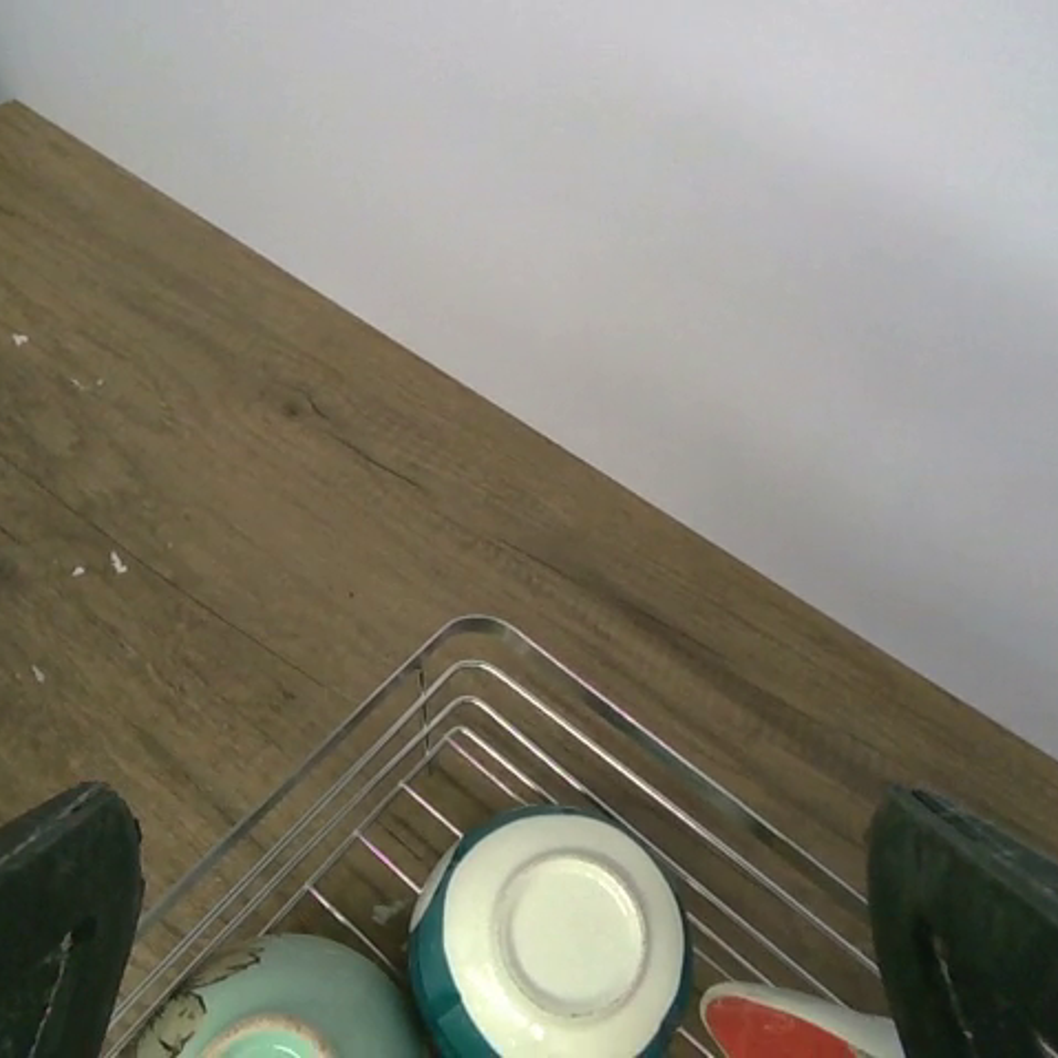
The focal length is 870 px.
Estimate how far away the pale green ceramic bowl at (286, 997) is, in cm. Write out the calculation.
Real span ≈ 8.4 cm
Edges: (173, 996), (403, 996)
Span in pixels = 403 − 173 = 230 px
Depth = focal length × real span ÷ span in pixels = 870 × 8.4 ÷ 230 = 31.8 cm
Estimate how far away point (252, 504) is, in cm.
50.1
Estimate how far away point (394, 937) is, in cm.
38.5
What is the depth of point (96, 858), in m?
0.085
